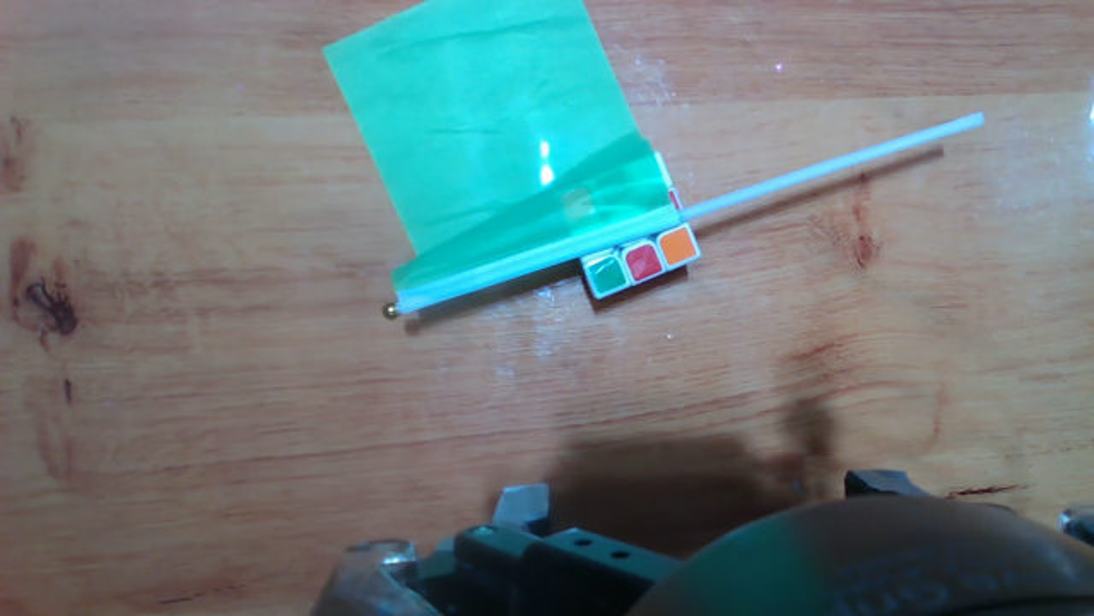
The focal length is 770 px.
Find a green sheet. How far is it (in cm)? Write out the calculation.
Position in the image: (510, 151)
Edges: (375, 159), (617, 85)
Span in pixels = sqrt((617 - 375)^2 + (159 - 85)^2) = 253 px
Real span: about 13.8 cm
Distance = focal length * real span / span in pixels = 770 * 13.8 / 253 = 42.0 cm
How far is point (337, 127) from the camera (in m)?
0.423
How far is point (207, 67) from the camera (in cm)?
42.2
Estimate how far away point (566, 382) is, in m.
0.426
